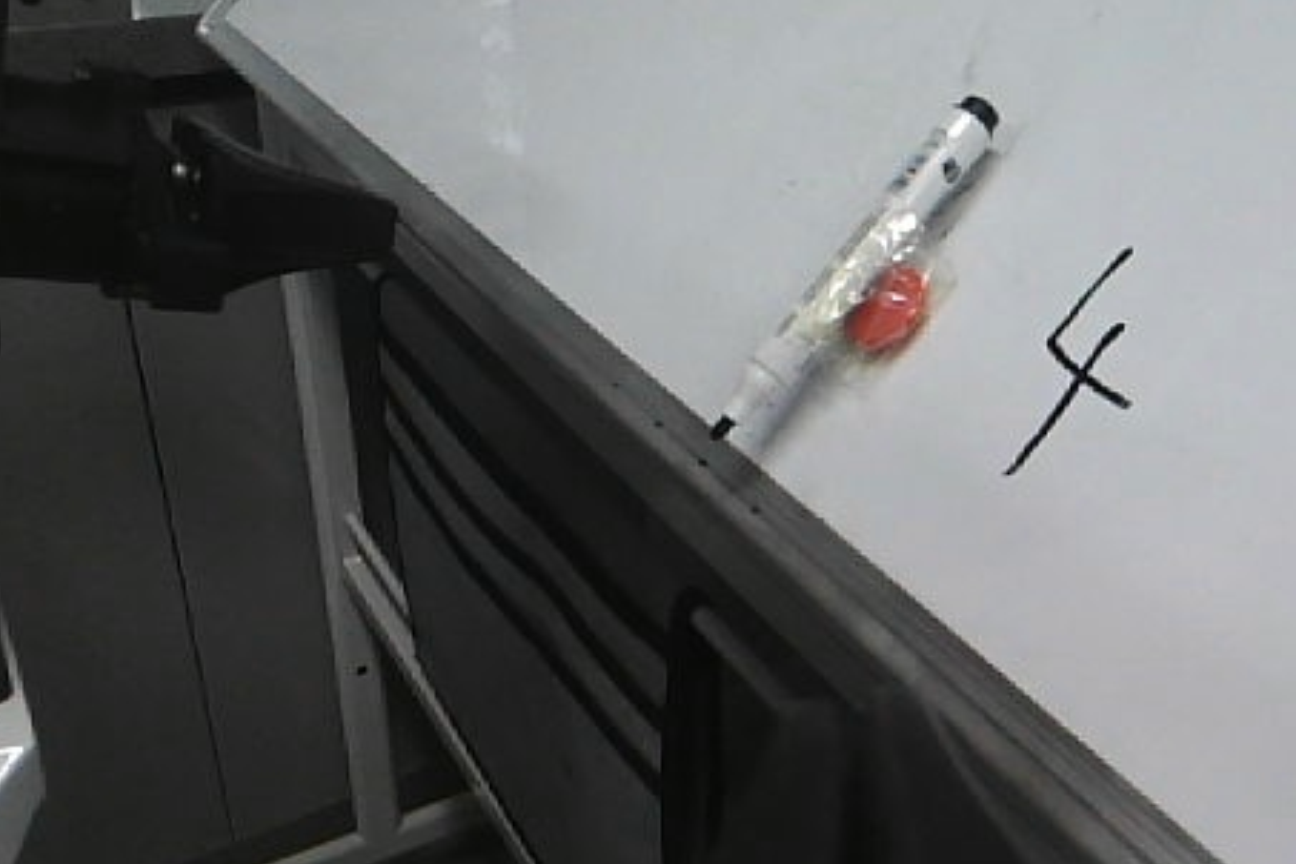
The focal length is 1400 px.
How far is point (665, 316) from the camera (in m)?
0.493
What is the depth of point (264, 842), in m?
1.305
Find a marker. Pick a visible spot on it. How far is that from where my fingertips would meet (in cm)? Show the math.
Where the fingertips would meet: at (866, 802), depth ≈ 11.7 cm
Marker: at (939, 167), depth ≈ 41.8 cm
Forward = object depth - fingertip depth = 41.8 - 11.7 = 30.1 cm
Right of the fingertips ≈ 2.4 cm
Down from the fingertips ≈ -10.8 cm
Total distance = √(forward² + right² + down²) = √(30.1² + 2.4² + (-10.8)²) = 32.1 cm
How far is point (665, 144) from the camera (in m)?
0.545
